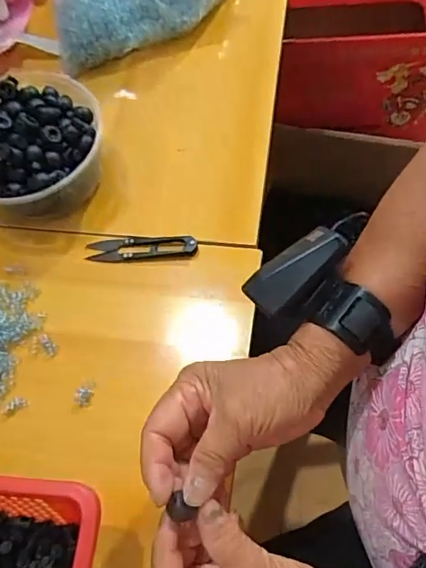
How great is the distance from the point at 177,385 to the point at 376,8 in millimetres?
1103

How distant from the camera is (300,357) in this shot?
288 millimetres

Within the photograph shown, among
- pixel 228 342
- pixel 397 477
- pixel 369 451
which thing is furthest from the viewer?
pixel 228 342

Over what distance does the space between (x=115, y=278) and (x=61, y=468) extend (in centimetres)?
17.1

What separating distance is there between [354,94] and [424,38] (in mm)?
132

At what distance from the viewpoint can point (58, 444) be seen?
1.269ft

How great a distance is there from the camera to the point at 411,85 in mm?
827

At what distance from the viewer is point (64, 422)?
0.395 m

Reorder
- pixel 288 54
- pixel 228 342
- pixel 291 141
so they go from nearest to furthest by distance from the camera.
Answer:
1. pixel 228 342
2. pixel 288 54
3. pixel 291 141

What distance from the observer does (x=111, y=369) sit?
16.21 inches

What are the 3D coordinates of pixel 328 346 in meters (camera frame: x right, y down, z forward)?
(0.073, 0.040, 0.287)

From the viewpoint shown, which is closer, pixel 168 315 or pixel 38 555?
pixel 38 555

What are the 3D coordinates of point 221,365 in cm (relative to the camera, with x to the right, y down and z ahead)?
(0.6, 5.3, 29.7)

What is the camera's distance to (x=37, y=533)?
0.338 m

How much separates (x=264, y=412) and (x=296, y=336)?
2.35 inches

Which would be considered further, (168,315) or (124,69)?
(124,69)

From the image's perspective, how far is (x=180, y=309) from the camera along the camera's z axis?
16.91 inches

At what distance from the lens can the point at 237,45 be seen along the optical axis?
590 millimetres

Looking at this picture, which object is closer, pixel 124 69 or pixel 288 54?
pixel 124 69

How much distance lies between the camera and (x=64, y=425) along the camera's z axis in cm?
39.3

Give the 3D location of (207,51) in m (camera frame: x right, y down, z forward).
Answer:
(-0.003, -0.258, 0.585)

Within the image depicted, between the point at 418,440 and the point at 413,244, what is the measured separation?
122 mm

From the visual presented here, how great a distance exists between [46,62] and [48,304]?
0.293 metres
